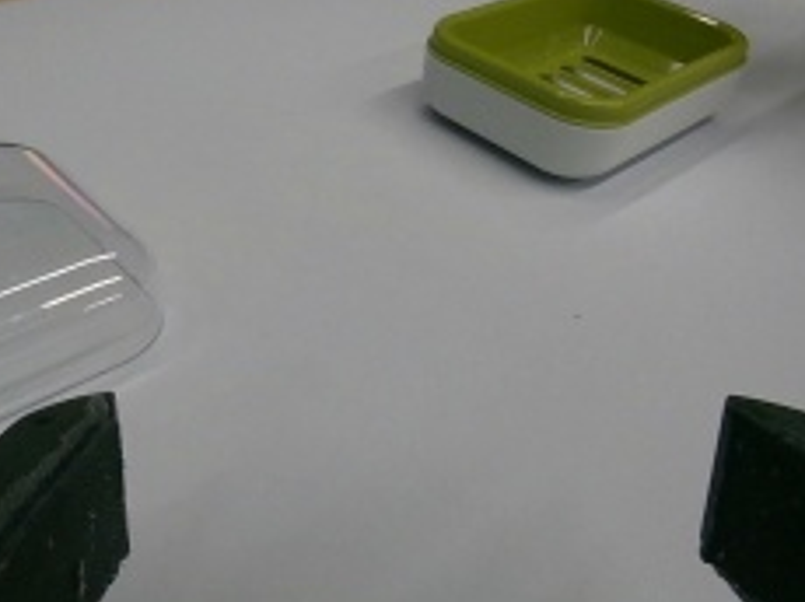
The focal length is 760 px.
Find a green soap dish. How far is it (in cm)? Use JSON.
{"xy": [579, 68], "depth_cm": 35.7}
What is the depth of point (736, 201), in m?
0.306
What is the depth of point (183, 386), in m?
0.214
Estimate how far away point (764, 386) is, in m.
0.233
